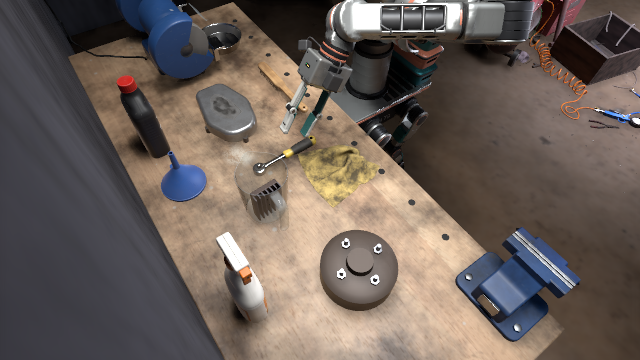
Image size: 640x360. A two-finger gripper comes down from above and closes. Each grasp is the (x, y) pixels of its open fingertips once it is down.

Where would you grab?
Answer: [[115, 94], [144, 86]]

